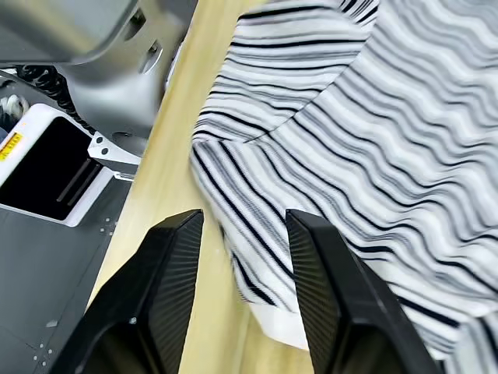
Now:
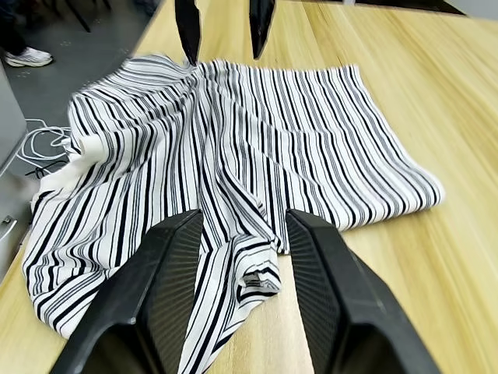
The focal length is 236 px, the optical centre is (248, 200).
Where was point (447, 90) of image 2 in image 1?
out of view
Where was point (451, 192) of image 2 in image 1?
out of view
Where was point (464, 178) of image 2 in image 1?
out of view
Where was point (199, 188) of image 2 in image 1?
moved
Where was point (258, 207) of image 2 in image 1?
moved
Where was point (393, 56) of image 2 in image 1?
out of view
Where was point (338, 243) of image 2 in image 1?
on the gripper
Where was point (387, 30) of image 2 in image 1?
out of view
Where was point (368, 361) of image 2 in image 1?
on the gripper
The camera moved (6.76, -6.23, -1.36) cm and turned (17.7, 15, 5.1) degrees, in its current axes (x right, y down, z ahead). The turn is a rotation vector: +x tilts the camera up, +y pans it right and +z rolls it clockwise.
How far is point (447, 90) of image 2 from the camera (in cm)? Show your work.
In image 1: out of view, so can't triangulate
Depth: about 36.8 cm
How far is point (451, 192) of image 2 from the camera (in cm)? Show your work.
In image 1: out of view, so can't triangulate
Depth: about 24.6 cm
